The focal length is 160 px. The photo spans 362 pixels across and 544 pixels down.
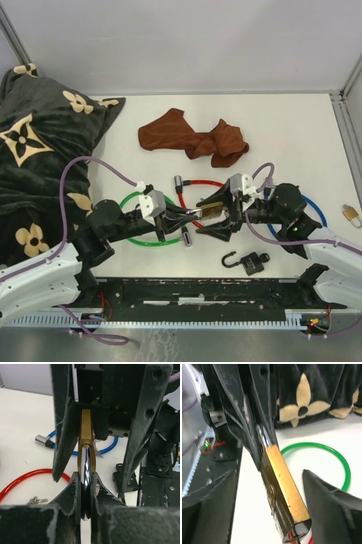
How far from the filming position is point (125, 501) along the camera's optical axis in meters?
0.379

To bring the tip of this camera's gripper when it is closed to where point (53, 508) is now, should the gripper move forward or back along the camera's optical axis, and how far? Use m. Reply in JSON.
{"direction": "back", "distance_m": 0.114}

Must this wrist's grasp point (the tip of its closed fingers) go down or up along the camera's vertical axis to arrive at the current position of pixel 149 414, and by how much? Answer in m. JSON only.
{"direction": "up", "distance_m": 0.054}

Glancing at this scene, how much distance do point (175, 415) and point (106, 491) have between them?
345mm

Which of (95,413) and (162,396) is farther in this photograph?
(95,413)

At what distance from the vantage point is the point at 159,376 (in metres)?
0.134

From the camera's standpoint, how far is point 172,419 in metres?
0.369

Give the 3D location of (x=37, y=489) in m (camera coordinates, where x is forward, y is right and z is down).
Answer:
(0.393, -0.129, 0.086)

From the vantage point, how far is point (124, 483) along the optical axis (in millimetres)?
149

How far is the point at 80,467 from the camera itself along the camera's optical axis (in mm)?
131

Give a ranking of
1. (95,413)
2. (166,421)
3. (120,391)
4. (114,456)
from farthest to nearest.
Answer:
(114,456) → (166,421) → (95,413) → (120,391)

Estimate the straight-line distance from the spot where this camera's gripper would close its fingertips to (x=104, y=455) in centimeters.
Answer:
32.8

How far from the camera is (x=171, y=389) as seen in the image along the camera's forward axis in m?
0.262

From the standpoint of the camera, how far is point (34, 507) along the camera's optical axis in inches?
1.39

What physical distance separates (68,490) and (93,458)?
50 millimetres

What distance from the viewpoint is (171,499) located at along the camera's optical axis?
15.07 inches

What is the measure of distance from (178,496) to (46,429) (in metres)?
0.436

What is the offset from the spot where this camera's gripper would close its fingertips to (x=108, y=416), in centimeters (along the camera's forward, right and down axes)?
(4.0, 2.5, -6.3)

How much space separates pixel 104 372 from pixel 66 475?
0.297 meters

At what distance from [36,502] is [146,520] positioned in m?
0.372

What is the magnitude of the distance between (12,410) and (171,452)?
0.579 metres

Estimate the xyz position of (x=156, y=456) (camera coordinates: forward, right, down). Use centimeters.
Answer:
(46.1, 18.8, 0.8)

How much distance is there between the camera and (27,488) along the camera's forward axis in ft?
1.290

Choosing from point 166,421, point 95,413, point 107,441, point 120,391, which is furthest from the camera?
point 107,441

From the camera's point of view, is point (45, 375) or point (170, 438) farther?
point (45, 375)

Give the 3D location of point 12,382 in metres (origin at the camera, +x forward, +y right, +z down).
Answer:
(0.808, -0.388, -0.357)

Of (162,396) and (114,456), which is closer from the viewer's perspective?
(162,396)
